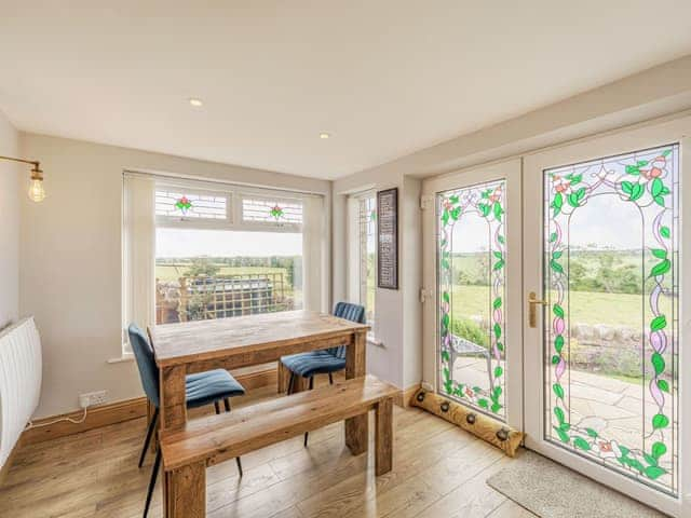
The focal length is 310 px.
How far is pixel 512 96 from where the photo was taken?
178 cm

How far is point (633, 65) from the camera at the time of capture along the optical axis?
1.48 metres

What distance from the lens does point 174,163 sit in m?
2.84

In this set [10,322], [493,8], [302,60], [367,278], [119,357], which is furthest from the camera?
[367,278]

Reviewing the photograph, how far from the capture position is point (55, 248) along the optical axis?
238 cm

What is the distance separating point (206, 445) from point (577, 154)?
265cm

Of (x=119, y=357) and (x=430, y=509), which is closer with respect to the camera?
(x=430, y=509)

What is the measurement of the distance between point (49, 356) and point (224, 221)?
5.73ft

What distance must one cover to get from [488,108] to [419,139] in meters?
0.63

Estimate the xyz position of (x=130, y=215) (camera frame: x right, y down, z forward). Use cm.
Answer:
(-190, -39, 274)

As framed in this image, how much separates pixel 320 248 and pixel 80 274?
226 cm

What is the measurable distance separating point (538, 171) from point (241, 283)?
9.46 feet

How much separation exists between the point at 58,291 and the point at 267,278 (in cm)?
175

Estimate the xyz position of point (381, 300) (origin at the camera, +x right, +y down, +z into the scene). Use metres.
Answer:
(0.37, 0.42, 3.15)

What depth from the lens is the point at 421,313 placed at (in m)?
3.00

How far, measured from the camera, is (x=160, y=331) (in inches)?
85.0

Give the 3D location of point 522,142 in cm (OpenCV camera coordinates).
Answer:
(117, -77, 205)

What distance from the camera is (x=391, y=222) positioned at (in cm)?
298

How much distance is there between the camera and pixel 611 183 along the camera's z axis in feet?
6.01

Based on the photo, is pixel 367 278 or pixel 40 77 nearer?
pixel 40 77

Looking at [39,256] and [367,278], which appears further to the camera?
[367,278]

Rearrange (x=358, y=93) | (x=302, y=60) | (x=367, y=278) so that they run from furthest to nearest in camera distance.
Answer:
(x=367, y=278) → (x=358, y=93) → (x=302, y=60)

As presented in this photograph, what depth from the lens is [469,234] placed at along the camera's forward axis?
2.60 metres
